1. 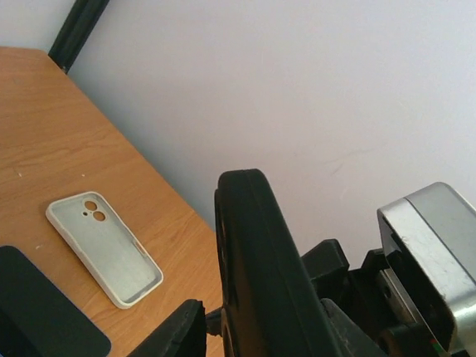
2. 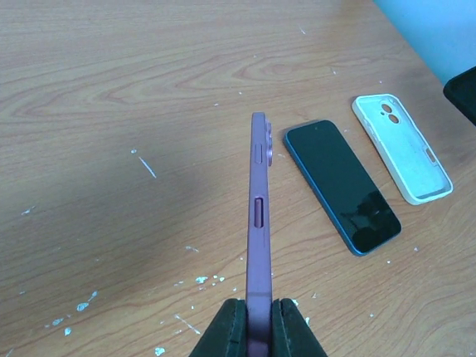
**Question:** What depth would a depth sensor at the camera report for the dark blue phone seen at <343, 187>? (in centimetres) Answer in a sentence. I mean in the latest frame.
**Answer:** The camera sees the dark blue phone seen at <343, 187> at a depth of 33.2 cm.

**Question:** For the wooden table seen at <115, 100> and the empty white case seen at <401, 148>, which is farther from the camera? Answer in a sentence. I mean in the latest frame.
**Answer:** Of the wooden table seen at <115, 100> and the empty white case seen at <401, 148>, the one with the larger depth is the empty white case.

